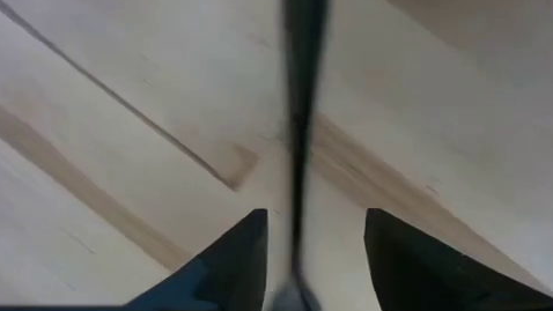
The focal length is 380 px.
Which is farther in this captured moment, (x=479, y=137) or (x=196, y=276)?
(x=479, y=137)

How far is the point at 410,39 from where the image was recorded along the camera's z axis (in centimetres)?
13.0

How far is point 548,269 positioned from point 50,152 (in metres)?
0.20

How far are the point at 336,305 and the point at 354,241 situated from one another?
0.090 feet

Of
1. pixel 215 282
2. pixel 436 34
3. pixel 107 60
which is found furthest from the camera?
pixel 107 60

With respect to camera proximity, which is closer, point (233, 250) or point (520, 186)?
point (233, 250)

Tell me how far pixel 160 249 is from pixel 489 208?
12.8cm

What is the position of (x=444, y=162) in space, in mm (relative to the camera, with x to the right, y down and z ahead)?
(60, 2, 132)

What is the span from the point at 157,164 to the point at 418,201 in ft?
0.33

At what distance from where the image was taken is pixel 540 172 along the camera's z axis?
0.415 feet

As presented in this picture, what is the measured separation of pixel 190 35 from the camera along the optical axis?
5.62 inches

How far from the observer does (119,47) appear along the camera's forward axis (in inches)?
5.83

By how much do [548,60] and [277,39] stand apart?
9.3 centimetres

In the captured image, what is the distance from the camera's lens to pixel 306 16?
13.3 cm

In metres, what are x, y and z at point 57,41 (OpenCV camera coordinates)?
(-0.087, -0.046, 0.152)

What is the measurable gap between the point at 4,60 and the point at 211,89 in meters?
0.09

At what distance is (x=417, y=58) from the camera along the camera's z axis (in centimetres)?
13.0

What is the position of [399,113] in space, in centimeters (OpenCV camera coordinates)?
(4.4, -1.5, 13.3)

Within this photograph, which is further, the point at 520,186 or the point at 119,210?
the point at 119,210

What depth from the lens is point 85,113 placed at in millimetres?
154

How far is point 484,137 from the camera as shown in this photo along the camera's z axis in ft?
0.42

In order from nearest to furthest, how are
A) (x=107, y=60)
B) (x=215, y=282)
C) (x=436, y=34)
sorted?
(x=215, y=282), (x=436, y=34), (x=107, y=60)

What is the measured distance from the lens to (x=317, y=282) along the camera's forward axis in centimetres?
14.4
